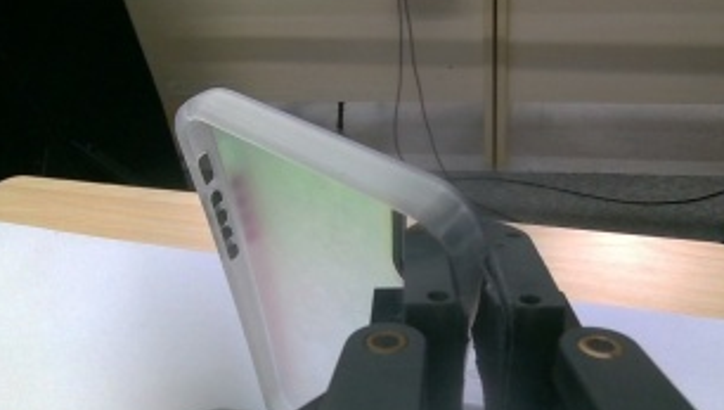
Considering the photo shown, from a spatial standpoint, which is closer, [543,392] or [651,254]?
[543,392]

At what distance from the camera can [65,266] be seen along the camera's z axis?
467mm

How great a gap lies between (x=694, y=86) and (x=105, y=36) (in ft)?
4.831

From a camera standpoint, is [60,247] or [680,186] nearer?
[60,247]

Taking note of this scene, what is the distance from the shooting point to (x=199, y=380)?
346 mm

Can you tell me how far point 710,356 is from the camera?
292 mm

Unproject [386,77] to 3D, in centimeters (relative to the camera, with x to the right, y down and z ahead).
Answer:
(7.7, -36.9, 151.4)

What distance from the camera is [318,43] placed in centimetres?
151.0

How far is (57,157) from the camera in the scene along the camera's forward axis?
152.0 cm

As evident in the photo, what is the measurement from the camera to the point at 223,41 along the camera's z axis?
1.593 m

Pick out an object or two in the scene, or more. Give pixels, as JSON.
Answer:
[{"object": "frosted phone case", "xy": [318, 268]}]

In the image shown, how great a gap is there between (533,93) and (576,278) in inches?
45.77

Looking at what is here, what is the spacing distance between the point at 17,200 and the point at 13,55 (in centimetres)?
94.2

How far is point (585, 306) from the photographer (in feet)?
1.115

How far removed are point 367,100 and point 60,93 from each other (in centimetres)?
80.2

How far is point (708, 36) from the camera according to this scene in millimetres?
1211

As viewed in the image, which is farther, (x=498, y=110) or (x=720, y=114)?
(x=720, y=114)

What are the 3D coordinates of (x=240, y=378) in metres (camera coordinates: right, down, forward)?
(-0.079, 0.114, 0.342)
